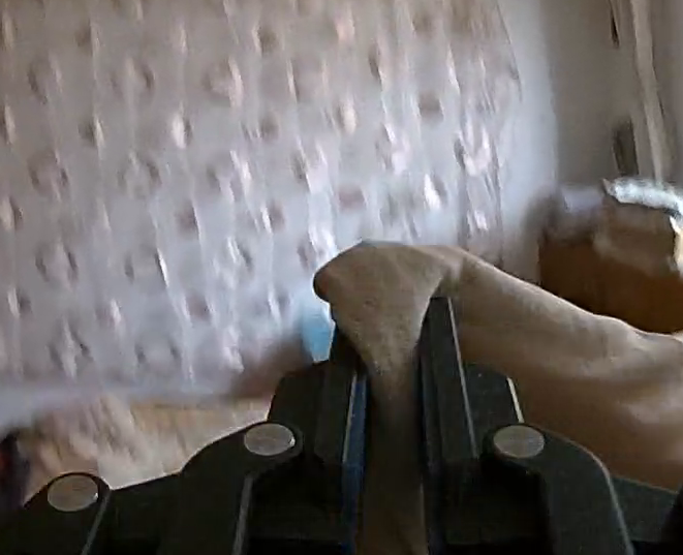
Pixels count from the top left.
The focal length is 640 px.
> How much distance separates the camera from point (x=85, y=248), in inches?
About 82.5 inches.
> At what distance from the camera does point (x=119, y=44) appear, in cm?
About 197.8 centimeters.
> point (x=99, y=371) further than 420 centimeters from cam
No.
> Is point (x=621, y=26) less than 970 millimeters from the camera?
No.
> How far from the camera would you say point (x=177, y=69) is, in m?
About 2.051 meters.
